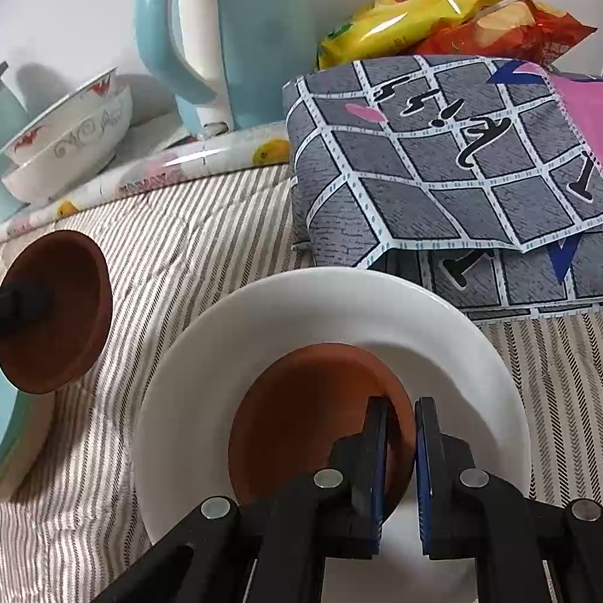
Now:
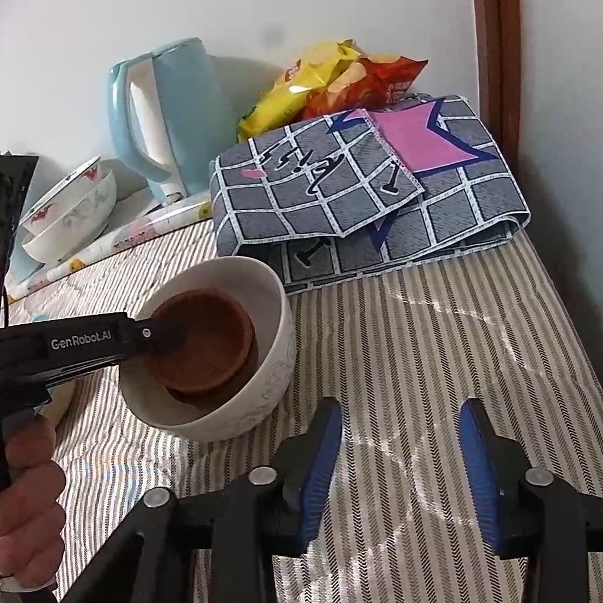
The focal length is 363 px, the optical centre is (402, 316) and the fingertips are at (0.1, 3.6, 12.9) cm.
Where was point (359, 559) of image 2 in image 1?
out of view
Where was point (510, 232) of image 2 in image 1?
out of view
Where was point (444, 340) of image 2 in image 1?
out of view
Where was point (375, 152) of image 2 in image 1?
[556, 130]
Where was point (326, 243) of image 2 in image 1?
[489, 254]
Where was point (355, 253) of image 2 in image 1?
[527, 277]
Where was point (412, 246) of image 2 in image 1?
out of view
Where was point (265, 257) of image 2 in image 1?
[401, 262]
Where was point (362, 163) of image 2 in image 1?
[537, 141]
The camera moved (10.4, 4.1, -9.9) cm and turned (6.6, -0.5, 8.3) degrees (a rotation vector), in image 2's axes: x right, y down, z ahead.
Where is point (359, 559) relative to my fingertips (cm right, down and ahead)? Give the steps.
Match in image 1: out of view, so can't triangulate
Estimated depth ≈ 15.8 cm
Right of the camera ≈ -2.2 cm
Down from the camera ≈ 12.7 cm
Offset = (right, down, depth) − fingertips = (-2.2, 12.7, 15.8) − (0.1, 3.6, 12.9) = (-2.3, 9.1, 2.9) cm
Would closing now pinch that exact spot? no
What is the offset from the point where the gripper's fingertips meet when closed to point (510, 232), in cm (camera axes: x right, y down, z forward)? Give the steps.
Match in image 1: out of view, so can't triangulate
Estimated depth ≈ 27.0 cm
Right of the camera ≈ 8.5 cm
Down from the camera ≈ -6.6 cm
Offset = (right, down, depth) − fingertips = (8.5, -6.6, 27.0) − (0.1, 3.6, 12.9) = (8.4, -10.2, 14.1) cm
Would closing now pinch that exact spot? no
